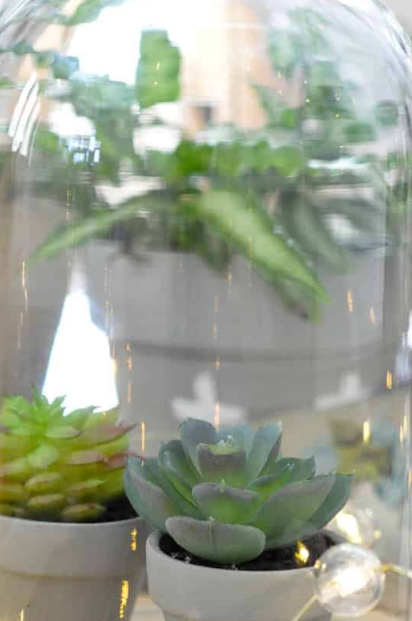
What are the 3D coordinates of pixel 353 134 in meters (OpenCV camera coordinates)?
(0.07, -0.08, 0.59)

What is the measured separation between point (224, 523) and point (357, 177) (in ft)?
0.80

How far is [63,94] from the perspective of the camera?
54cm

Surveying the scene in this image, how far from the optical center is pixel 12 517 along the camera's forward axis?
51 centimetres

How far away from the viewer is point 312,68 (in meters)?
0.56

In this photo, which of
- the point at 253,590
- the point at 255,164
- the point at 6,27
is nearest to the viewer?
the point at 253,590

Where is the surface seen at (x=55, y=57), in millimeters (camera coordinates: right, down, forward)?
(-67, -112, 541)

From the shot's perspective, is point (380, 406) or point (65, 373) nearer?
point (65, 373)

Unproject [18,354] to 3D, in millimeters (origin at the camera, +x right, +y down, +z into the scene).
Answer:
(-85, 20, 543)

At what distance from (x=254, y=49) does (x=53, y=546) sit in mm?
241

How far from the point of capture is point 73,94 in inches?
21.3

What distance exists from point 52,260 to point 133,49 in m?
0.10

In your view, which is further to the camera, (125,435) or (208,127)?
(208,127)

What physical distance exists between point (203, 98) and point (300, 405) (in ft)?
0.80

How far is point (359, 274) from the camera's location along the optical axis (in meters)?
0.60

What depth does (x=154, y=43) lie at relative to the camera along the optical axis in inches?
21.0

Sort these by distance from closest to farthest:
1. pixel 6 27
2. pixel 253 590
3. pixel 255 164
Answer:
pixel 253 590
pixel 6 27
pixel 255 164

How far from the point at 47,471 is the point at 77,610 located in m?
0.06

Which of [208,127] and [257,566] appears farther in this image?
[208,127]

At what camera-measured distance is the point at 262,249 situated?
1.96ft

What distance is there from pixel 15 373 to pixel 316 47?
0.66 feet

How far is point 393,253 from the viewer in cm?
59

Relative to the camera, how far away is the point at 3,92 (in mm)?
551
